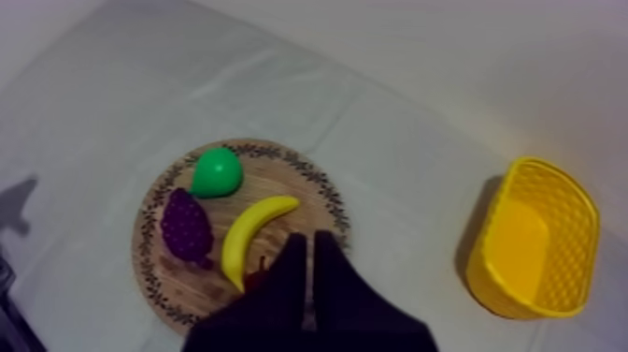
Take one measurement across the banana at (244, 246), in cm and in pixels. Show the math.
Physical size ~ 12.6 cm
Endpoints: (226, 276), (277, 196)
Size in the image = sqrt((277 - 226)**2 + (276 - 196)**2) = 95 px
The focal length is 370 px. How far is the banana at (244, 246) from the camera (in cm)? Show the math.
Distance = focal length * physical size / size in the image = 370 * 12.6 / 95 = 49.1 cm
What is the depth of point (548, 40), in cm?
39.6
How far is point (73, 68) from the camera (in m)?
0.61
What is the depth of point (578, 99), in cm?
42.5
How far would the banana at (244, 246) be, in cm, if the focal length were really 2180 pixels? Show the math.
Distance = focal length * physical size / size in the image = 2180 * 12.6 / 95 = 289.1 cm
